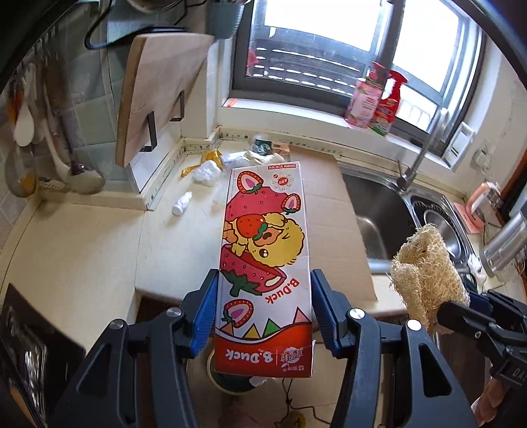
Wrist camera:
How much jaw opening does the red cartoon carton located at <264, 284> require, in inches?
Looks like 1.9 inches.
Guess how far the red cartoon carton located at <264, 284> is from the lens. (in inches)
The red cartoon carton located at <264, 284> sits about 3.9 inches away.
